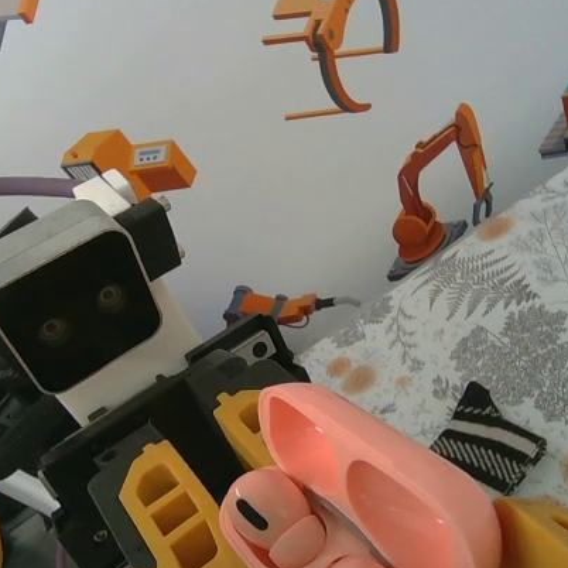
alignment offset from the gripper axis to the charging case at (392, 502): right by 2.6 cm and up by 0.2 cm
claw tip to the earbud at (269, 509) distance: 1.8 cm
